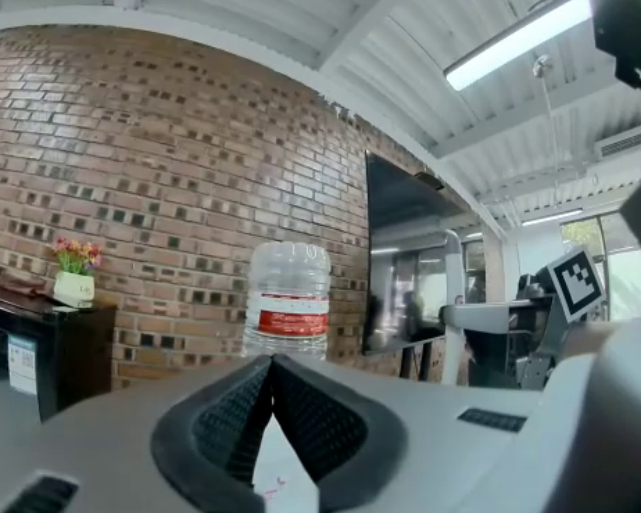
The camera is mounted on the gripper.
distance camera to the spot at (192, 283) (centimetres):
68.6
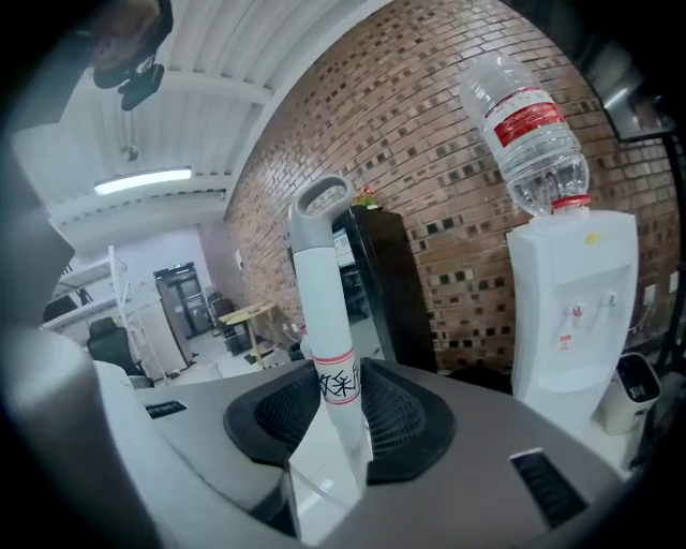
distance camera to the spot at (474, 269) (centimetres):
61.2
